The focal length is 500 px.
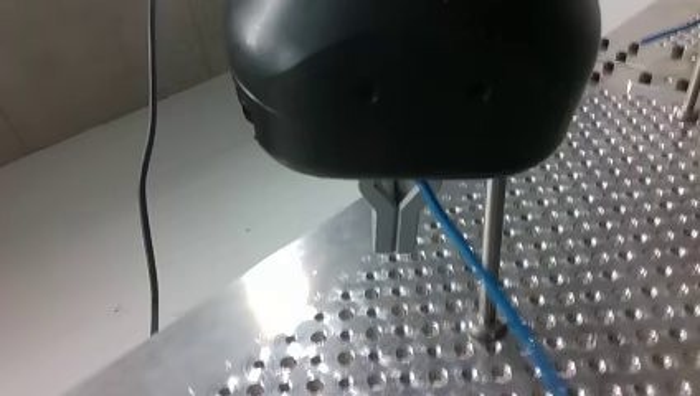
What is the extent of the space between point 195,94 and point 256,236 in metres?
1.264

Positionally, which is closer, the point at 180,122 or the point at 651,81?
the point at 651,81

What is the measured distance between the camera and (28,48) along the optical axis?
2.017 meters

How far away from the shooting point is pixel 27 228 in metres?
1.662

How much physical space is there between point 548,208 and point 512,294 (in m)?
0.079

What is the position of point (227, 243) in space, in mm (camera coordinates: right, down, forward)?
(-371, 86, 1447)

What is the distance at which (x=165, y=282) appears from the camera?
1341mm

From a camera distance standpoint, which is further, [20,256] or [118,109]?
[118,109]

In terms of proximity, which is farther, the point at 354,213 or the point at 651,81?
the point at 651,81

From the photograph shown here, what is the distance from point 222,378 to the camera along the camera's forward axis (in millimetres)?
243

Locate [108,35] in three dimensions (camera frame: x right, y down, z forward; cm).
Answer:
(-108.7, -78.3, 221.2)

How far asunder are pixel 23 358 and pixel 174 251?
43.6 cm

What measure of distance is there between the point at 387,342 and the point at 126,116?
2.403 meters

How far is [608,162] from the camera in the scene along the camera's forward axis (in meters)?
0.359

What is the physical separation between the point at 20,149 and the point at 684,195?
2.438 metres

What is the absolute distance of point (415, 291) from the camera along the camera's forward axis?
275 mm

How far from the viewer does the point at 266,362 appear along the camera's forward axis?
0.248m

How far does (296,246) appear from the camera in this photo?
0.319 metres

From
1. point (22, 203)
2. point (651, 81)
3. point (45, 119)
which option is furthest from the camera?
point (45, 119)

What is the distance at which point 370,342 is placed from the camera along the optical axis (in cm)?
25.0

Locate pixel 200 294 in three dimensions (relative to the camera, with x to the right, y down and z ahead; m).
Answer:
(-0.397, 0.208, 1.288)

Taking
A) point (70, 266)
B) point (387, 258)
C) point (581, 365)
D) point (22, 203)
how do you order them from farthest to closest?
point (22, 203) → point (70, 266) → point (387, 258) → point (581, 365)

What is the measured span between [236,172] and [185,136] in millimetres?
448
